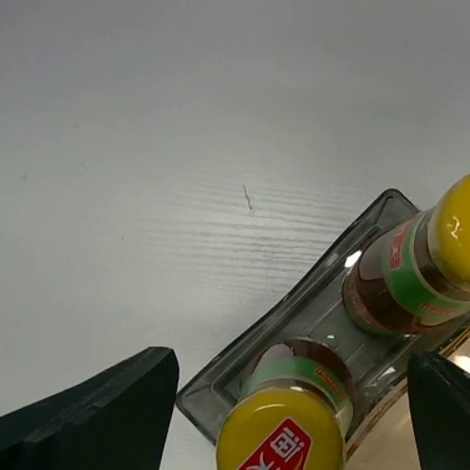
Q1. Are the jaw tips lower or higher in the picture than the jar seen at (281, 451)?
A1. higher

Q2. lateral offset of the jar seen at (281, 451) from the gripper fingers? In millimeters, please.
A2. left by 1

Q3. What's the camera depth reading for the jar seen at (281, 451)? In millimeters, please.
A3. 120

